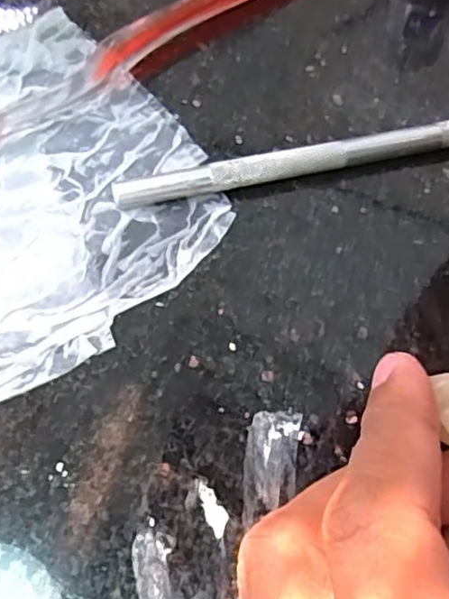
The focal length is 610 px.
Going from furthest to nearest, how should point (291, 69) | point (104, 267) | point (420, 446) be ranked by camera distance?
point (291, 69), point (104, 267), point (420, 446)

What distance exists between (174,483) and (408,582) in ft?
0.214

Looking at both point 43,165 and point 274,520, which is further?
point 43,165

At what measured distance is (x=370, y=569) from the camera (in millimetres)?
95

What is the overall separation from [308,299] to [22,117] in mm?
103

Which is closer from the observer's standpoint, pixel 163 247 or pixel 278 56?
pixel 163 247

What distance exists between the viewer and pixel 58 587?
13.6 centimetres

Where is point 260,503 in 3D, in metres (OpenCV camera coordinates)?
(0.007, 0.046, 0.146)

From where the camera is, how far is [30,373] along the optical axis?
0.153 metres

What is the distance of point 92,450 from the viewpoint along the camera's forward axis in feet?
0.484

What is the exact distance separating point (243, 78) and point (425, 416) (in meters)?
0.123

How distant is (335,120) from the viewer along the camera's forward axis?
19.0 cm

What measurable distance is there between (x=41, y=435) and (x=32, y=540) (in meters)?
0.023

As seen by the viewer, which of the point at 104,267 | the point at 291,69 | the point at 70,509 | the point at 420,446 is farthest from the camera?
the point at 291,69

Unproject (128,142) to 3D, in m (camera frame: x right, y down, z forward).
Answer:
(-0.030, -0.049, 0.182)

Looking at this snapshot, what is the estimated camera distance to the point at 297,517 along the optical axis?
0.383 feet

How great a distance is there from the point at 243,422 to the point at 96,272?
56mm

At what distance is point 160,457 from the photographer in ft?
0.486

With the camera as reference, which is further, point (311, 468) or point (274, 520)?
point (311, 468)

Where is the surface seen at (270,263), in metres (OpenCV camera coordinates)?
(0.012, -0.010, 0.170)

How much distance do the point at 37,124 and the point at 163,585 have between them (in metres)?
0.132

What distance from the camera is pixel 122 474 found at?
14.6 centimetres

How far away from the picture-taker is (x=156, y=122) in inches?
7.29
